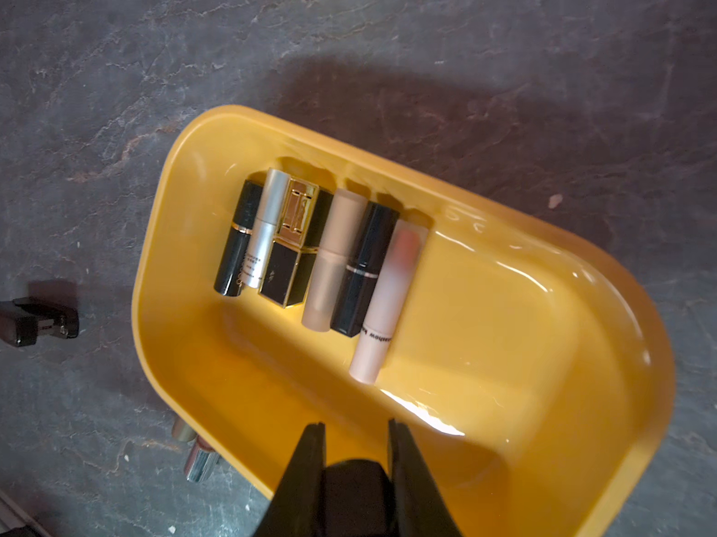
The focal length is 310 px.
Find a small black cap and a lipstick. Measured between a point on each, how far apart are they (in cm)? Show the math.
Small black cap: at (252, 189), depth ≈ 21.0 cm
Lipstick: at (228, 286), depth ≈ 22.2 cm
Offset in the image plane ≈ 6.6 cm
Depth offset = 22.2 − 21.0 = 1.2 cm
Distance = √(offset in the image plane² + depth offset²) = √(6.6² + 1.2²) = 6.7 cm
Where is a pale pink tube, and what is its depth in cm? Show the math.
Location: (408, 238)
Edges: (360, 381), (413, 225)
Size in pixels = √((413 − 360)² + (381 − 225)²) = 165 px
True size ≈ 9.1 cm
Depth = focal length × true size ÷ size in pixels = 310 × 9.1 ÷ 165 = 17.1 cm
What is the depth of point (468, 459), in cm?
18.0
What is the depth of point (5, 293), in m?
0.39
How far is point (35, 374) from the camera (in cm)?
37.4
